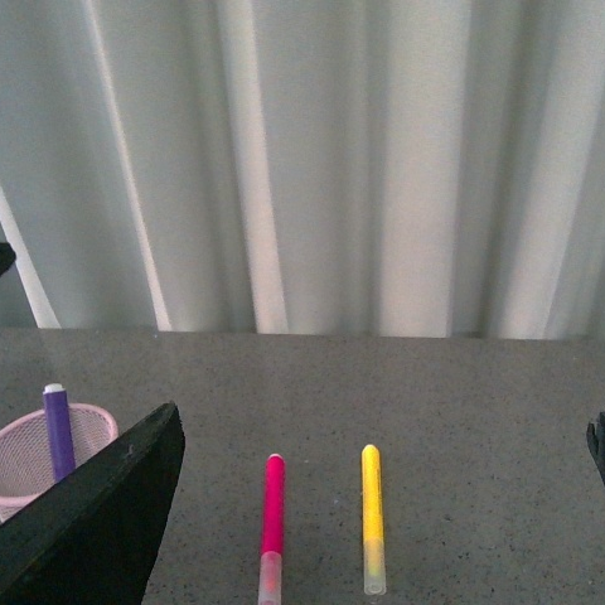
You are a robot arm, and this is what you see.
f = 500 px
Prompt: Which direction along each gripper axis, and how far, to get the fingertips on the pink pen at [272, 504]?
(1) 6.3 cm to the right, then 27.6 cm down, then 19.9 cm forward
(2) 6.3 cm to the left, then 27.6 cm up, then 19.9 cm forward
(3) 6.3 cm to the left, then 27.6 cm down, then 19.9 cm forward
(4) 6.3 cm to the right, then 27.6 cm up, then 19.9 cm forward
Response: 3

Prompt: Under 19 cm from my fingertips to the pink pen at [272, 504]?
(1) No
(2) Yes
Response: 1

